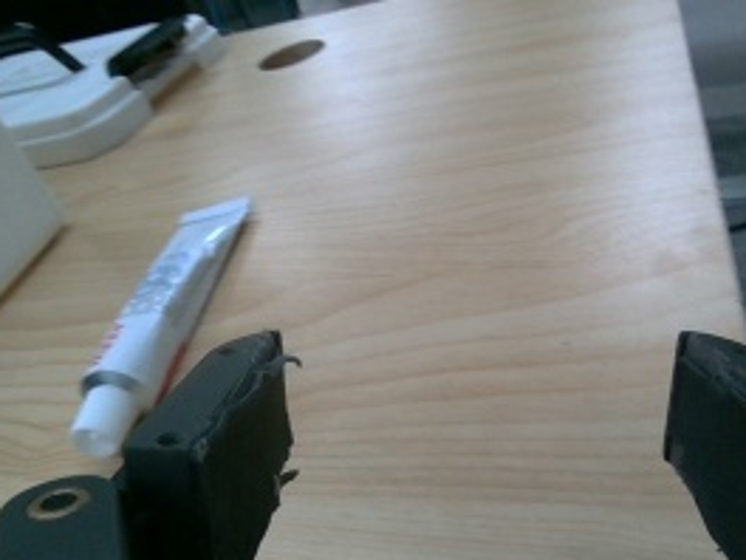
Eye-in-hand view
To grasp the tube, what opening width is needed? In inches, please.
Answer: 0.9 inches
